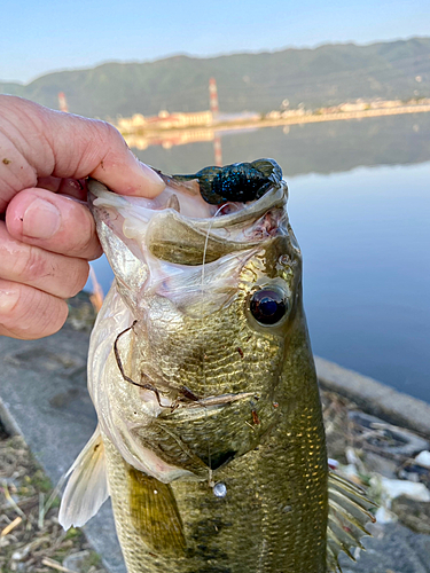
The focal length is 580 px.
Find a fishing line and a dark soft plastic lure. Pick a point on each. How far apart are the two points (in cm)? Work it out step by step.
Fishing line: pixel (203, 354), depth ≈ 20.0 cm
Dark soft plastic lure: pixel (236, 181), depth ≈ 19.9 cm
Gap across the image ≈ 6.0 cm
Depth gap = 20.0 − 19.9 = 0.1 cm
Straight-line distance = √(gap across the image² + depth gap²) = √(6.0² + 0.1²) = 6.0 cm
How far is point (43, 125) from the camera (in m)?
0.191
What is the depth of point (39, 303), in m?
0.224
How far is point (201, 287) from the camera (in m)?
0.195
